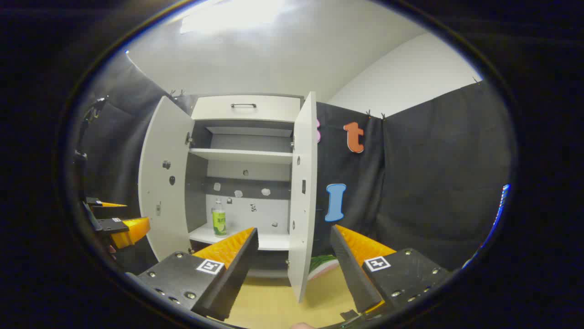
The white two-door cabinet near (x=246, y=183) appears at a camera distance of 81 cm.
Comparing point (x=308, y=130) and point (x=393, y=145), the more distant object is point (x=393, y=145).
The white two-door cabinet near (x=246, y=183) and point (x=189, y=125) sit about 47 cm from each other.
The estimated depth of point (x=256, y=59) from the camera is 153 cm.
